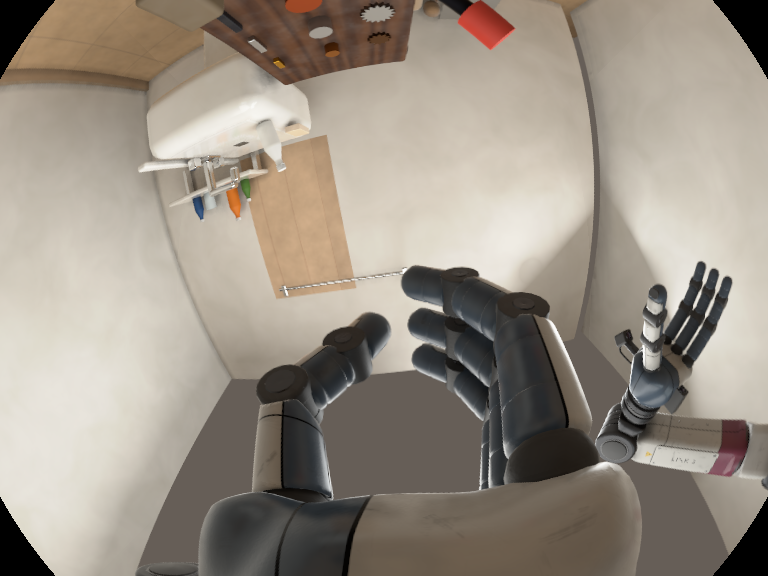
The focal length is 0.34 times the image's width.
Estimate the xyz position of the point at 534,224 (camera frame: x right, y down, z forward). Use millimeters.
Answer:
(907, -383, 1379)

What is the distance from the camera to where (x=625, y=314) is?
4.031ft

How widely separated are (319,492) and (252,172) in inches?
54.38

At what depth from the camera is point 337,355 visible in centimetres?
10.3

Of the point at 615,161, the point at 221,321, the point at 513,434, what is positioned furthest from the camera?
the point at 221,321

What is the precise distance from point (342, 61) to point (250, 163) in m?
0.952

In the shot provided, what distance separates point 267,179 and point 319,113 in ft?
1.531

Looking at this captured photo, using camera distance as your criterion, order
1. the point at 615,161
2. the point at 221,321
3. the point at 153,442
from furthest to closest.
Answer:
the point at 221,321, the point at 615,161, the point at 153,442

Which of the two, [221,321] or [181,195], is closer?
[181,195]

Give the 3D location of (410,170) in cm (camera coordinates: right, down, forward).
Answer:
(13.9, -61.6, 128.4)

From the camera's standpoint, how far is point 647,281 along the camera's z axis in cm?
100.4

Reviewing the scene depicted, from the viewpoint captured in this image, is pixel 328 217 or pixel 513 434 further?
pixel 328 217

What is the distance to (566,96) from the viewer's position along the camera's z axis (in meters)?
1.018

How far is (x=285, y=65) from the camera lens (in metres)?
0.497

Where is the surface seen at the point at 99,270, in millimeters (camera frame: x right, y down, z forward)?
(-1552, -95, 826)

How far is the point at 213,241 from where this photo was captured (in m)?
1.449

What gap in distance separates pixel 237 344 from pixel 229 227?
913 millimetres

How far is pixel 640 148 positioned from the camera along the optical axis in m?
0.823

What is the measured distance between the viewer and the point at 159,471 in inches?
35.70

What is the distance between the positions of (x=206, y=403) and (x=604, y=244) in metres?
3.163

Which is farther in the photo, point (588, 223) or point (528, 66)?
point (588, 223)

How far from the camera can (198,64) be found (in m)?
0.935

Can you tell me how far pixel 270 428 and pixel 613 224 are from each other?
2.021m
